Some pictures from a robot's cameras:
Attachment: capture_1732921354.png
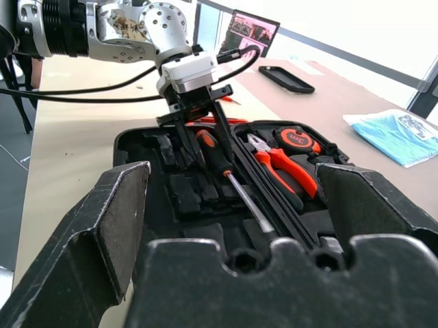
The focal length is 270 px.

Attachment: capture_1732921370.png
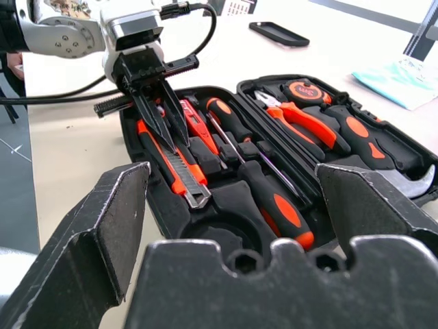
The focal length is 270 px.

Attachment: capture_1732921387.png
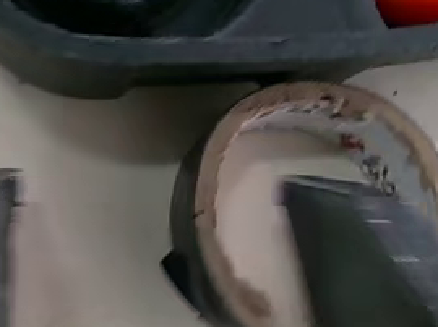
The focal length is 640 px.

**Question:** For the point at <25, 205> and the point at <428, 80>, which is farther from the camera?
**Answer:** the point at <428, 80>

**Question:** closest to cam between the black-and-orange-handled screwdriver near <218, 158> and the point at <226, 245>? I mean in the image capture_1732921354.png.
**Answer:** the point at <226, 245>

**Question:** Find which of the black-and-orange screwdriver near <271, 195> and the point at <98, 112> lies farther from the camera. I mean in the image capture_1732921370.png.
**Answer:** the point at <98, 112>

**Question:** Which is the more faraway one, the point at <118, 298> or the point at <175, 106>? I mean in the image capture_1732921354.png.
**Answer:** the point at <175, 106>

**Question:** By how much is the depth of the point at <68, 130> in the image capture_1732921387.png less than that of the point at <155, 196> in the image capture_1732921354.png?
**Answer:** 14.8 cm

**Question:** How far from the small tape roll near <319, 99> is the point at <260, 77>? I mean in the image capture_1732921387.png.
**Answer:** ~1.1 cm

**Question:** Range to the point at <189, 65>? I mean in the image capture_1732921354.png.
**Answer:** ~24.6 cm

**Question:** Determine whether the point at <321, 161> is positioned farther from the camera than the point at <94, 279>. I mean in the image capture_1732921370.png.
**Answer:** yes

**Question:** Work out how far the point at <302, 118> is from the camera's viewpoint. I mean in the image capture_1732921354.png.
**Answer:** ~51.5 cm

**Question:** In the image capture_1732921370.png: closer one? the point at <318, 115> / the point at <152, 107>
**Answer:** the point at <152, 107>

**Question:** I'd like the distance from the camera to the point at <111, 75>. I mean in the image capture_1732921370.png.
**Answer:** ~26.5 cm

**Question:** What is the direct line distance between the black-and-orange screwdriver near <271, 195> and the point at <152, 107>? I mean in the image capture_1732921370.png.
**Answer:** ~13.5 cm

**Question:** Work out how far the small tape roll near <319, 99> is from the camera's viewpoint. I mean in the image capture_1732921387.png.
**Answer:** ~11.6 cm

